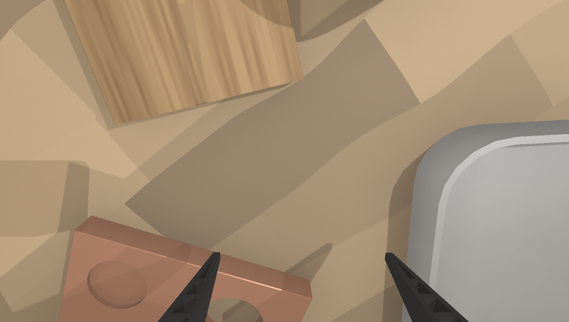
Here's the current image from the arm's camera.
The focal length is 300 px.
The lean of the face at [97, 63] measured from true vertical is 90°.
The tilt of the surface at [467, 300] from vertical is 90°.
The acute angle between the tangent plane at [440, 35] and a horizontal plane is 0°.
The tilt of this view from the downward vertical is 18°.
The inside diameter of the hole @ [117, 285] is 1.4 in.
